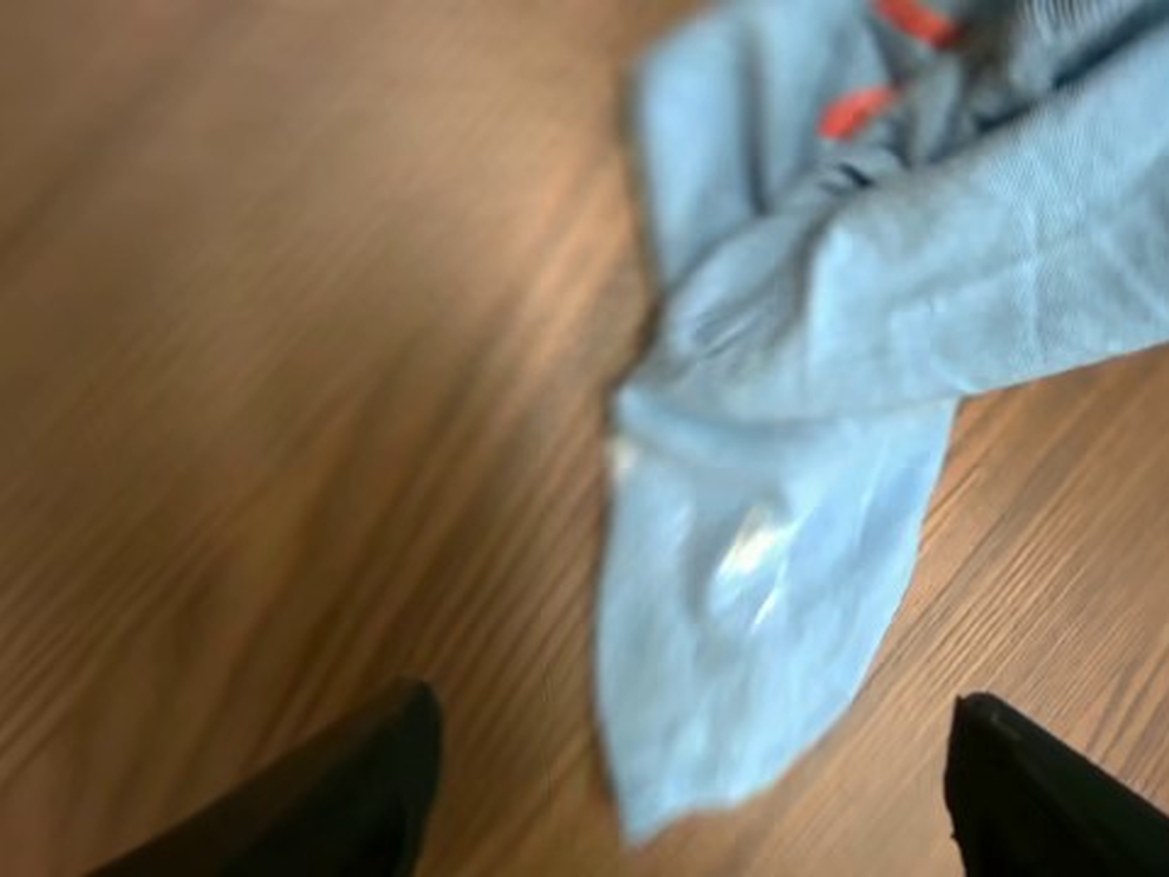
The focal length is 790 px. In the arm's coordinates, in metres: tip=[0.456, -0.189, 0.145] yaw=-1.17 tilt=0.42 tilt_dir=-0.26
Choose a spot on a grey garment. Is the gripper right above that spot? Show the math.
Grey garment: pixel (1131, 169)
Spot straight below the gripper: (565, 489)
Error right in the image ≈ 0.122 m
Error up in the image ≈ 0.086 m
Image right, in the arm's axes = (cos(yaw), sin(yaw)) = (cos(-1.17), sin(-1.17)) = (0.390, -0.921)
Image up, in the arm's axes = (-sin(yaw), cos(yaw)) = (0.921, 0.390)
Move = error right × image right + error up × image up = 0.122 × (0.390, -0.921) + 0.086 × (0.921, 0.390) = (0.127, -0.079) m
New position = tip + move = (0.456, -0.189) + (0.127, -0.079) = (0.583, -0.268) m
Length of the move = √(0.127² + (-0.079)²) = 0.150 m
Lined up (within 0.02 m)? 0.150 ≥ 0.02, so no
